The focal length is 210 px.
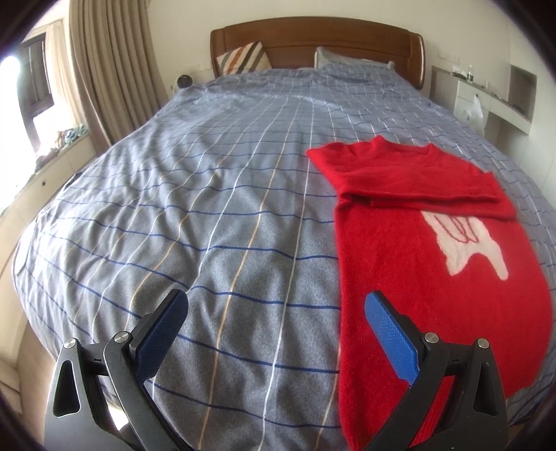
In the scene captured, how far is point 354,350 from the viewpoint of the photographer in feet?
0.42

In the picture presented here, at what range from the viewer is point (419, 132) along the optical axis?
0.41m

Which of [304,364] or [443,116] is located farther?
[443,116]

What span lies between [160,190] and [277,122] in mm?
323

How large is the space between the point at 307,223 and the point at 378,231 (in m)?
0.07

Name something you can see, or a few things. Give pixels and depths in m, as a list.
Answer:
- whole red knitted sweater (427, 264): 0.163 m
- grey checked bedspread (226, 215): 0.245 m

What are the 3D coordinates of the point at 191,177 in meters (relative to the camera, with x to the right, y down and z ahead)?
(-0.133, -0.084, 0.318)

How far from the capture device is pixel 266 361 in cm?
13.5

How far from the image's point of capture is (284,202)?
253 mm

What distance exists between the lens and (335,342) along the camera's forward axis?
139mm

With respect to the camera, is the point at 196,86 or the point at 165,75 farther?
the point at 165,75

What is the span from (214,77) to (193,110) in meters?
1.26

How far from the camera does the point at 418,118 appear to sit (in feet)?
1.71

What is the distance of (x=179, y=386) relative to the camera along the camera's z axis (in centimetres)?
12.0

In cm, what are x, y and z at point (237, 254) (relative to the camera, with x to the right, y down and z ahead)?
(-3.6, 2.3, 20.2)

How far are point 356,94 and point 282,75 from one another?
0.49 m

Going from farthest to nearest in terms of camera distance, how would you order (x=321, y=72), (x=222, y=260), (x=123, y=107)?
1. (x=123, y=107)
2. (x=321, y=72)
3. (x=222, y=260)

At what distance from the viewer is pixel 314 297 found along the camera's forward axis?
6.49 inches
